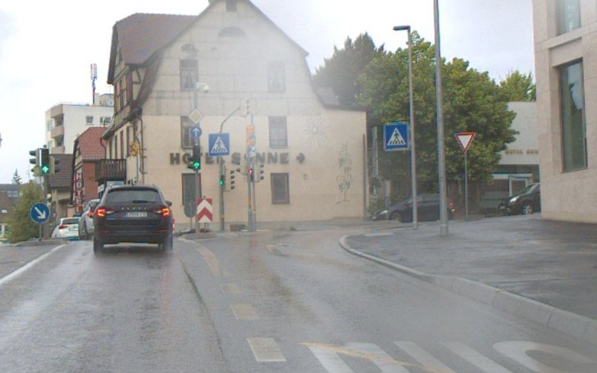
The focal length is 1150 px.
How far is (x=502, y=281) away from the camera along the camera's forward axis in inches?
591

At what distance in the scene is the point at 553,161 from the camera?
36.4 meters

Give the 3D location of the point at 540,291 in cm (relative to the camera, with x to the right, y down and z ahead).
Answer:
(275, 114, 1345)

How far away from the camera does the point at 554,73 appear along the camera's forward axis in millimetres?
36551

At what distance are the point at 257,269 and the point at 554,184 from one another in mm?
9993

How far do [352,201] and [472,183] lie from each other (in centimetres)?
769

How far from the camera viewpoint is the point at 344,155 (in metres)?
66.0

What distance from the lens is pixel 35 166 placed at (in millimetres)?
38590

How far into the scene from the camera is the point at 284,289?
38.2 m

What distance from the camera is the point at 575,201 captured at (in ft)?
115

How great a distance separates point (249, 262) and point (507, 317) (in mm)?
27250

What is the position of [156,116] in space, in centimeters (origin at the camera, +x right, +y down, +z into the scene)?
(-784, -367, 6298)

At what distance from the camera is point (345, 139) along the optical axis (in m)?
66.1

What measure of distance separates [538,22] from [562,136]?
3612mm

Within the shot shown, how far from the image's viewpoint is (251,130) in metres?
54.6

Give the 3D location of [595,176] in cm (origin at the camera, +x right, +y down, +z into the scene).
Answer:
(863, -30, 3431)

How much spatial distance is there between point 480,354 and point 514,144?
67.3 m
